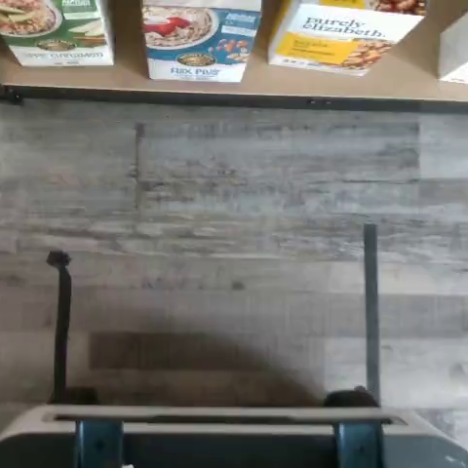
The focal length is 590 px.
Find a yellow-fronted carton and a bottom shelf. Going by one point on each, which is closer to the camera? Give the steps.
Yellow-fronted carton: at (343, 33), depth ≈ 67.0 cm
Bottom shelf: at (142, 95), depth ≈ 84.0 cm
Comparison: 67.0 < 84.0
Closer to the camera: yellow-fronted carton
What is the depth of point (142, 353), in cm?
88.5
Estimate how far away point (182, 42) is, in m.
0.685
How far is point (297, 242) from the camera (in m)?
0.881
